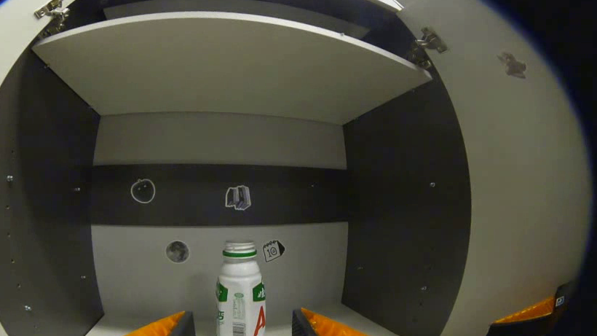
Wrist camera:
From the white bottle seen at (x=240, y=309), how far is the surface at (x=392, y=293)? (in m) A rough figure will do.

About 0.26 m.

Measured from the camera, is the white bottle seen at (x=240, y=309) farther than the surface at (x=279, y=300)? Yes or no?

No.

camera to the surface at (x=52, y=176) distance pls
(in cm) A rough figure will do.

About 17 cm.

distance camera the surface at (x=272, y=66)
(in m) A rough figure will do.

About 0.29 m.

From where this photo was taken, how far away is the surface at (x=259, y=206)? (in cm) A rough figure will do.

About 40 cm.

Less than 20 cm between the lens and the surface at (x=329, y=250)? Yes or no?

No.

